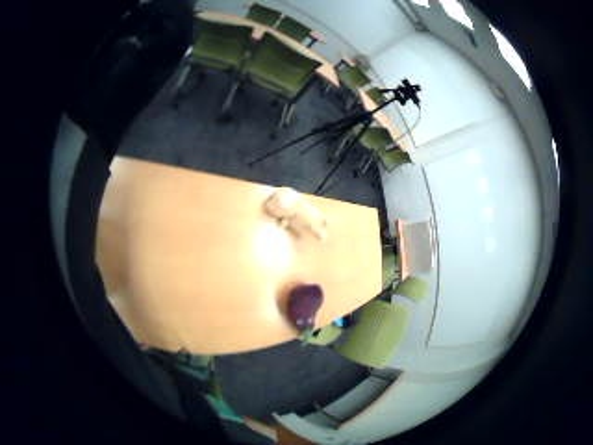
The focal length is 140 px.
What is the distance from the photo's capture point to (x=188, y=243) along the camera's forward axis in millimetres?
225

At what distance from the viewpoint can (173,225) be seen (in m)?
0.213

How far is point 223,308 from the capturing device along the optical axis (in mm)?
236

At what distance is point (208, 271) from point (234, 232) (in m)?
0.100

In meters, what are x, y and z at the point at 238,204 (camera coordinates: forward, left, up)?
(0.299, 0.142, 0.021)

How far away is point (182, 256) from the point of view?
0.214 m

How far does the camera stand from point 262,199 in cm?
33.4

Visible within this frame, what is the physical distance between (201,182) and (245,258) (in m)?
0.193

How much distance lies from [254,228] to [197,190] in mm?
154

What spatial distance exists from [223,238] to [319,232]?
213 millimetres

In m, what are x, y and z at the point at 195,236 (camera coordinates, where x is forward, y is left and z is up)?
(0.236, 0.212, -0.044)

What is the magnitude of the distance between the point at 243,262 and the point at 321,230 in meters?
0.189

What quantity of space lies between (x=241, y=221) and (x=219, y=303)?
0.186 metres

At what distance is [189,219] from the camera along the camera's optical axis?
0.235 meters

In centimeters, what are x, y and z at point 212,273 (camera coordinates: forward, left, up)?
(24.2, 18.2, -12.1)

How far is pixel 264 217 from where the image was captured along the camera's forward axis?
330mm

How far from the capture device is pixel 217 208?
0.894 feet

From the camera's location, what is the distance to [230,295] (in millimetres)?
252
